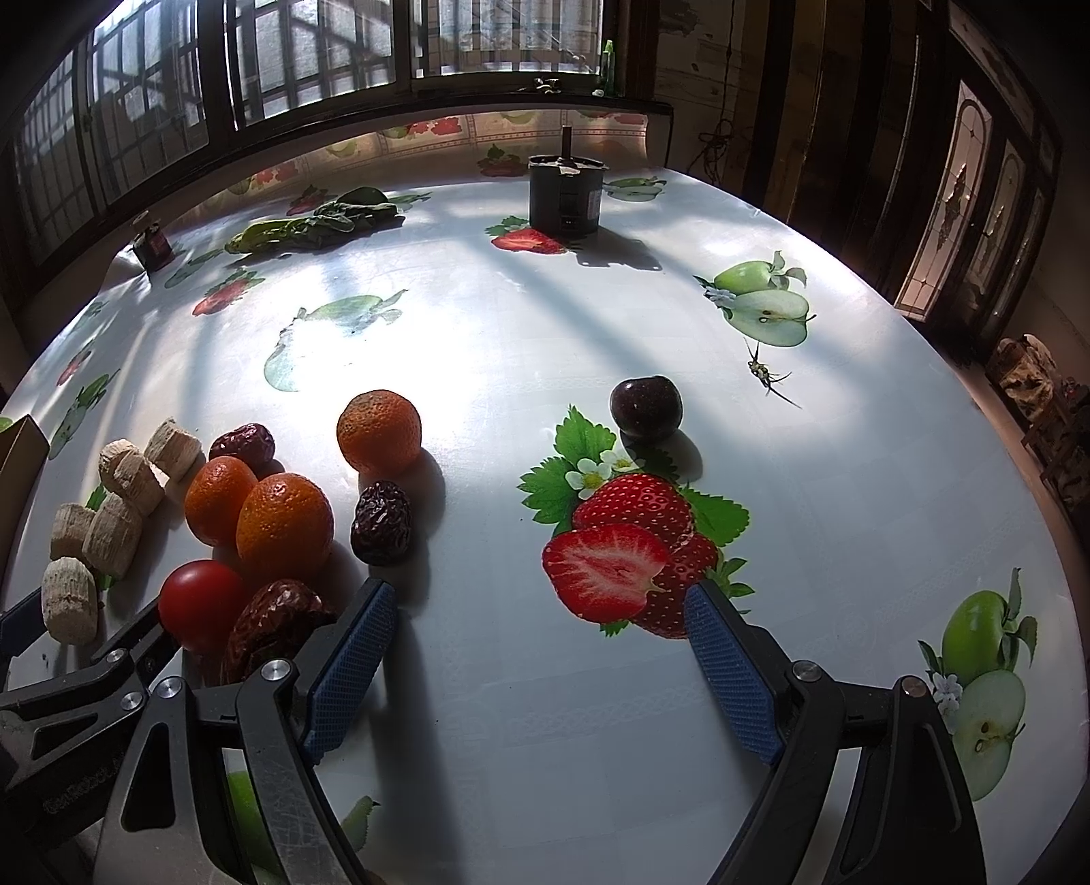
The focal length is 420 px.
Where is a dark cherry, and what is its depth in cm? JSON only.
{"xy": [645, 407], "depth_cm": 14.4}
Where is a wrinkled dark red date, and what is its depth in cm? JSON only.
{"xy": [251, 444], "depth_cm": 13.7}
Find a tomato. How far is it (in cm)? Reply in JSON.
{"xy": [202, 597], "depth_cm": 9.3}
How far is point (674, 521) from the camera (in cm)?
13.7
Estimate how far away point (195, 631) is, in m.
0.09
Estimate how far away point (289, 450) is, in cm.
15.5
